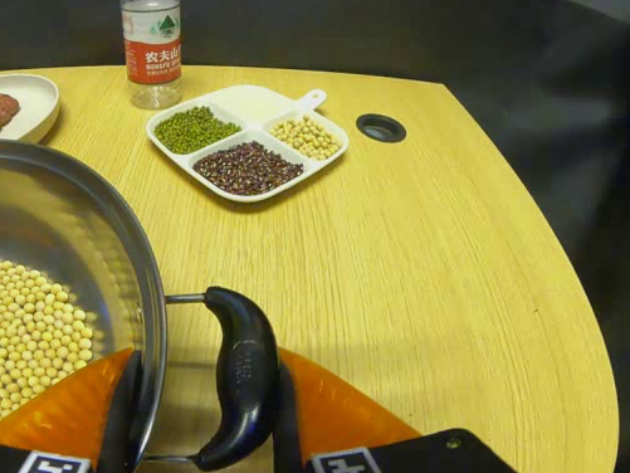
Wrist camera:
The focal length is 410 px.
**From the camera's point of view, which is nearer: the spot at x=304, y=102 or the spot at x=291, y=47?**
The spot at x=304, y=102.

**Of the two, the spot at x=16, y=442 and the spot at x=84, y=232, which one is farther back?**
The spot at x=84, y=232.

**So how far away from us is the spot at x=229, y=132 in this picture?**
35.2cm.

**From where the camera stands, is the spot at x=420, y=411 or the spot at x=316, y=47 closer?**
The spot at x=420, y=411.

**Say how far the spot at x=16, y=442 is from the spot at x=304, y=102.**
40.1cm.

